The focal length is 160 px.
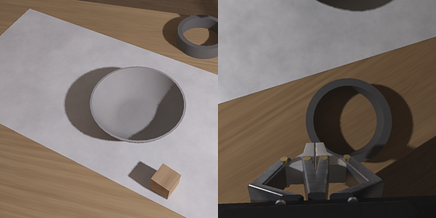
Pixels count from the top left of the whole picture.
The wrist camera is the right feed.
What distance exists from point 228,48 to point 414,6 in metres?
0.245

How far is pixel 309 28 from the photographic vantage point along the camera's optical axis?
0.211 m

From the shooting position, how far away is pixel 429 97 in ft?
0.681

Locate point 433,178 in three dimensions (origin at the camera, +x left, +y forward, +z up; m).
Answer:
(-0.569, 0.913, -0.371)

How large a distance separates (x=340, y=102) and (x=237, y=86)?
0.438 feet

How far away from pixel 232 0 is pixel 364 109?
22.5 cm

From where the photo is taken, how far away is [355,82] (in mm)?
182

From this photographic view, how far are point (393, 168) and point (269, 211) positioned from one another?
96.6 centimetres

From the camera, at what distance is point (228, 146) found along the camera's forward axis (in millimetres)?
197

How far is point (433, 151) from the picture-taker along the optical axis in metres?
0.925

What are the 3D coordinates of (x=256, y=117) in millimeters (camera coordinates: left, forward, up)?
(88, 201, -11)

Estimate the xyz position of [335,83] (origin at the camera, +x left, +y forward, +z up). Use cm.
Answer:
(-0.9, 18.2, 2.8)

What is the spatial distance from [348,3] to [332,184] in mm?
229

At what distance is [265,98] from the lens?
0.203 meters

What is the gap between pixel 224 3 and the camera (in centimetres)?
21.2

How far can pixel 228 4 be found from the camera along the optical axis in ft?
0.694

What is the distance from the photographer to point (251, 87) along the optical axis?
20.3 centimetres
